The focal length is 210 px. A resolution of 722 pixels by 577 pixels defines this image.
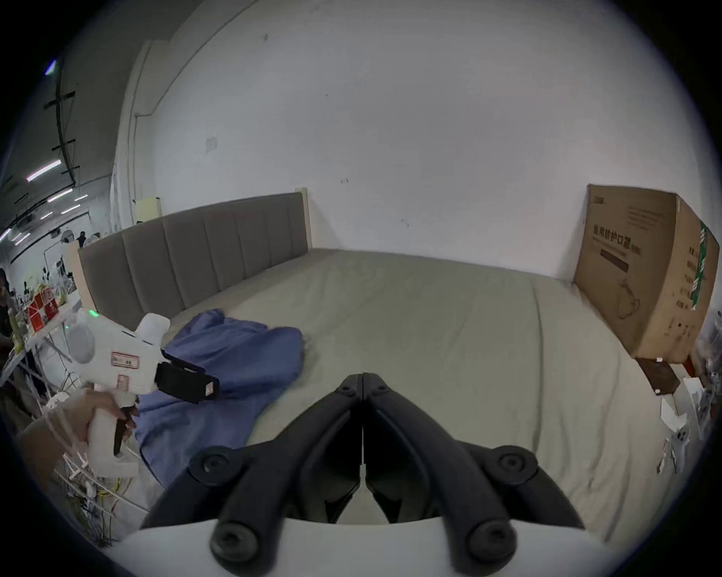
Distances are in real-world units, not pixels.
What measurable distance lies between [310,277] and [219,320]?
0.40 meters

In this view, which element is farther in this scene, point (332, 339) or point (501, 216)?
point (501, 216)

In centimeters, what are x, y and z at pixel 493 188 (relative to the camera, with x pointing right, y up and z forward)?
(59.4, 45.0, 76.7)

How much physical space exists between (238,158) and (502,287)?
6.130 feet

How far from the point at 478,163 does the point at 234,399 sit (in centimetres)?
115.2

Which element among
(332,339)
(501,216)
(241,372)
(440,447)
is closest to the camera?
(440,447)

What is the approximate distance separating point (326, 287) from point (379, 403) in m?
0.67

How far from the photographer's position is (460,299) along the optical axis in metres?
0.61

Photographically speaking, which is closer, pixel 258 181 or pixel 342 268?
pixel 342 268

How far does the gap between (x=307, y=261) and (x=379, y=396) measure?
39.46 inches

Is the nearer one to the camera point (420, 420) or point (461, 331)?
point (420, 420)

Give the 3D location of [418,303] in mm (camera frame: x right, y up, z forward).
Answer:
(167, -43, 605)

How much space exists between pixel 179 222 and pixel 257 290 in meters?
0.40

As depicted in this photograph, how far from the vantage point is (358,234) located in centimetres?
114.7

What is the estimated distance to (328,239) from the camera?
124.1 cm

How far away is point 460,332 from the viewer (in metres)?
0.47

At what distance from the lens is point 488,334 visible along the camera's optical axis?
1.477ft

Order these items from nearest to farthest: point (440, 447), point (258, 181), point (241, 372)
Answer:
point (440, 447) → point (241, 372) → point (258, 181)

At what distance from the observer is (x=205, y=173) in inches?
59.01

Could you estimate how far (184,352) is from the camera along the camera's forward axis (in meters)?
0.39

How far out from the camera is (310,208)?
1.20 metres

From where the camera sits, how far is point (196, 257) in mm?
635

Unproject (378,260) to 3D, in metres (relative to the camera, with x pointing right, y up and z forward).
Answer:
(0.081, 0.133, 0.983)
